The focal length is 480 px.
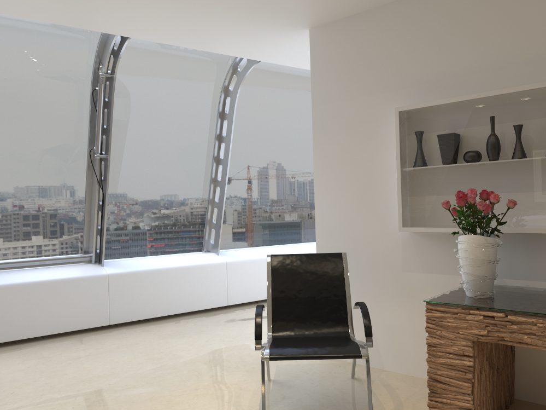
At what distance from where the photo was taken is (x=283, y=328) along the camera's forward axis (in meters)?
3.53

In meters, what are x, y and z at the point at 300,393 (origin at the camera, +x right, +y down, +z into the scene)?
(0.20, 1.34, 3.45)

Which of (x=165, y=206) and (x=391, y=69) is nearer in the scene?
(x=391, y=69)

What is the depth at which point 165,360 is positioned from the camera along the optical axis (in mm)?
4307

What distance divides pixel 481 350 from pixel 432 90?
1.86 meters

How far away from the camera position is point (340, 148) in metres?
4.12

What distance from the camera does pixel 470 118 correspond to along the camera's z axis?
323 cm

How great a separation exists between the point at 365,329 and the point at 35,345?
11.7 ft

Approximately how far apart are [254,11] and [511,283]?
110 inches

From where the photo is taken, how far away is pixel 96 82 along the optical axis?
5.35 meters

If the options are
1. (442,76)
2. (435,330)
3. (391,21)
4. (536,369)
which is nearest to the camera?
(435,330)

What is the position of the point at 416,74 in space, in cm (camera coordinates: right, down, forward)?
(109, -99, 366)

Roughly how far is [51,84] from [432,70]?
3.88 metres

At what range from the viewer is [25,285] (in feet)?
16.5

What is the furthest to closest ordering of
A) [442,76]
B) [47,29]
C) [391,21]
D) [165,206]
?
[165,206] > [47,29] > [391,21] > [442,76]

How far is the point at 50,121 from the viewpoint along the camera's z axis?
5239mm

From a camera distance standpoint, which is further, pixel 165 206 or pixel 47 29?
pixel 165 206

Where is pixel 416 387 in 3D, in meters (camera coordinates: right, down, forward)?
(1.03, 1.31, 3.48)

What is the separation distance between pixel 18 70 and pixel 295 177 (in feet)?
12.9

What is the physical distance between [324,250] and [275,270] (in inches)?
27.2

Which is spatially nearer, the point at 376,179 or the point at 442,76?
the point at 442,76

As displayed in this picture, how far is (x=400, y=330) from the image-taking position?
3777 millimetres

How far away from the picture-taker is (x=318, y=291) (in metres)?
3.63
